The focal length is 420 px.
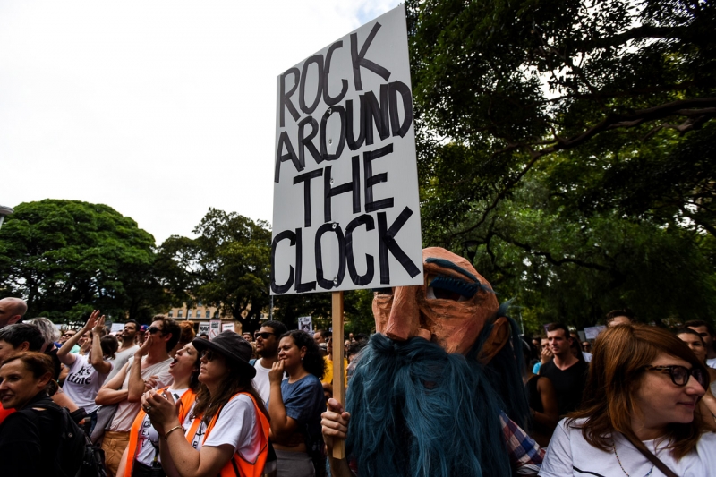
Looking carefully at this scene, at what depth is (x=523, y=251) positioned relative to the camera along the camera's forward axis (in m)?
13.9

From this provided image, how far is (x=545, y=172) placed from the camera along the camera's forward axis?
13.9m

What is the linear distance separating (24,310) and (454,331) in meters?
4.18

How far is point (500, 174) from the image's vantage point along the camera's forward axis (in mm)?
8617

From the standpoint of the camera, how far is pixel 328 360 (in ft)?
21.5

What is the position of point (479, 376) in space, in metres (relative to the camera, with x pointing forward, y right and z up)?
(1.71, 0.49, -0.56)

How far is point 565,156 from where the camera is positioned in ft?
37.4

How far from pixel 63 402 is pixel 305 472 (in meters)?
1.77

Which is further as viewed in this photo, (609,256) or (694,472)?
(609,256)

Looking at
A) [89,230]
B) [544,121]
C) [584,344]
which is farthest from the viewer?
[89,230]

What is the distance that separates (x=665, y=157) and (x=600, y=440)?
7611 millimetres

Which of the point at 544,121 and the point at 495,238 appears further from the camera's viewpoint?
the point at 495,238

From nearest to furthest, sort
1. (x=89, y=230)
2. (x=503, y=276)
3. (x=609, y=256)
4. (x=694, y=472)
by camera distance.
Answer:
(x=694, y=472)
(x=609, y=256)
(x=503, y=276)
(x=89, y=230)

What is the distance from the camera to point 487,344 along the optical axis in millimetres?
1909

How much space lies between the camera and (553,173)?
36.0 ft

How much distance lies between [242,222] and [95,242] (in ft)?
33.5

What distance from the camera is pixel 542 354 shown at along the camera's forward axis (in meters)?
4.25

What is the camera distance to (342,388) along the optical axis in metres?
1.74

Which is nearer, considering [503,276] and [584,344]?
[584,344]

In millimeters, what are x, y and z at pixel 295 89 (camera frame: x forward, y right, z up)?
(2355, -347, 834)

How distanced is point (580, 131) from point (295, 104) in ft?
24.2

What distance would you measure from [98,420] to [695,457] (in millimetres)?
4191

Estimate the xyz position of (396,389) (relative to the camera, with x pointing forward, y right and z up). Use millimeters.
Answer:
(1698, 157, -609)
